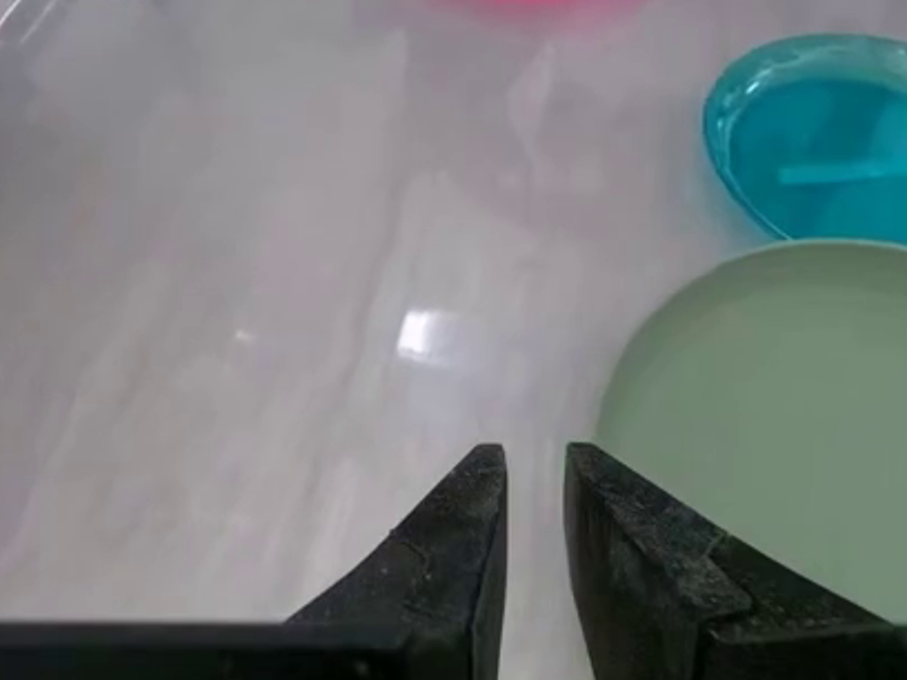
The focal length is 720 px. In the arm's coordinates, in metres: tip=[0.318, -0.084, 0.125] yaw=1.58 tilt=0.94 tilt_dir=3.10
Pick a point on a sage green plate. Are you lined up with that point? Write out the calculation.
Sage green plate: pixel (883, 414)
Spot straight below the gripper: (479, 664)
Error right in the image ≈ 0.146 m
Error up in the image ≈ 0.083 m
Image right, in the arm's axes = (cos(yaw), sin(yaw)) = (cos(1.58), sin(1.58)) = (-0.009, 1.000)
Image up, in the arm's axes = (-sin(yaw), cos(yaw)) = (-1.000, -0.009)
Move = error right × image right + error up × image up = 0.146 × (-0.009, 1.000) + 0.083 × (-1.000, -0.009) = (-0.084, 0.145) m
Target = tip + move = (0.318, -0.084) + (-0.084, 0.145) = (0.234, 0.061) m
Length of the move = √((-0.084)² + 0.145²) = 0.168 m
Lined up (within 0.02 m)? 0.168 ≥ 0.02, so no
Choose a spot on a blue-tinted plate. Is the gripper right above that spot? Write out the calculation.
Blue-tinted plate: pixel (870, 141)
Spot straight below the gripper: (479, 664)
Error right in the image ≈ 0.185 m
Error up in the image ≈ 0.230 m
Image right, in the arm's axes = (cos(yaw), sin(yaw)) = (cos(1.58), sin(1.58)) = (-0.009, 1.000)
Image up, in the arm's axes = (-sin(yaw), cos(yaw)) = (-1.000, -0.009)
Move = error right × image right + error up × image up = 0.185 × (-0.009, 1.000) + 0.230 × (-1.000, -0.009) = (-0.232, 0.183) m
Target = tip + move = (0.318, -0.084) + (-0.232, 0.183) = (0.086, 0.099) m
Length of the move = √((-0.232)² + 0.183²) = 0.295 m
Lined up (within 0.02 m)? 0.295 ≥ 0.02, so no
